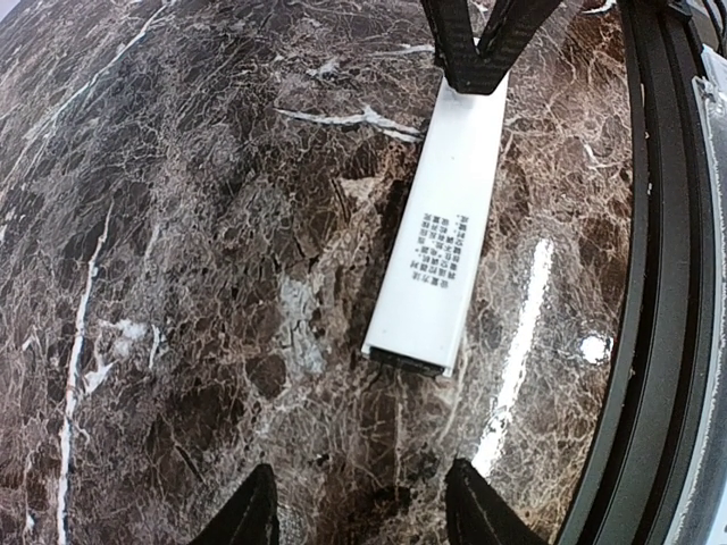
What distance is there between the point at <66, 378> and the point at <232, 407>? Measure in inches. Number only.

3.5

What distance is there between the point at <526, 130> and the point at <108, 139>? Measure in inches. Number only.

8.9

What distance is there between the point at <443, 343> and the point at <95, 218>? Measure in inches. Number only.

6.9

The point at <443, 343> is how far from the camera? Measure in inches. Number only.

4.5

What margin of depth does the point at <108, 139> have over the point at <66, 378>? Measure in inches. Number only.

1.7

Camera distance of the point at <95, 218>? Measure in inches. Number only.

6.6

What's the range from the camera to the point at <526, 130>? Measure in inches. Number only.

6.6

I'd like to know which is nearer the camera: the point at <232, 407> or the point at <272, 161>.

point at <232, 407>

